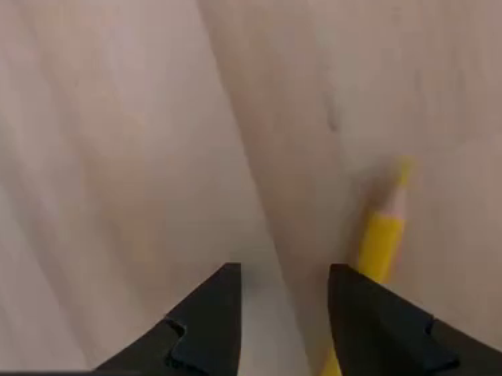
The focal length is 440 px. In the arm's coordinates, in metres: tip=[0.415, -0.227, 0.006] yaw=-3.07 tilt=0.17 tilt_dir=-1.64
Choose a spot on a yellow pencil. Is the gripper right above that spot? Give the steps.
Yellow pencil: at (371, 264)
Spot straight below the gripper: (289, 275)
Gap right in the image ~ 0.020 m
Gap up in the image ~ 0.005 m
Image right, in the arm's axes = (cos(yaw), sin(yaw)) = (cos(-3.07), sin(-3.07)) = (-0.997, -0.072)
Image up, in the arm's axes = (-sin(yaw), cos(yaw)) = (0.072, -0.997)
Move = gap right * image right + gap up * image up = 0.020 * (-0.997, -0.072) + 0.005 * (0.072, -0.997) = (-0.020, -0.006) m
Goal = tip + move = (0.415, -0.227) + (-0.020, -0.006) = (0.395, -0.233) m
Length of the move = sqrt((-0.020)**2 + (-0.006)**2) = 0.021 m
Lined up (within 0.02 m)? 0.021 >= 0.02, so no
